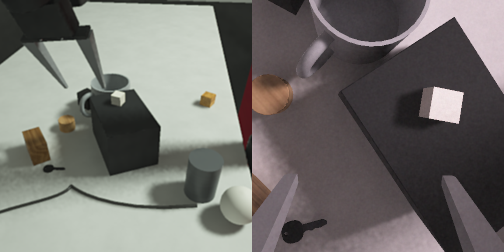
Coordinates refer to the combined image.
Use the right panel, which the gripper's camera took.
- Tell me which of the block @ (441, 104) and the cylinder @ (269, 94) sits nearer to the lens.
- the block
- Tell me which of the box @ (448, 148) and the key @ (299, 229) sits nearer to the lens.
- the box
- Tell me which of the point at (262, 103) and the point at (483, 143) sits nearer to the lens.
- the point at (483, 143)
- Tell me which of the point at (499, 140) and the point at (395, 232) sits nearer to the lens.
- the point at (499, 140)
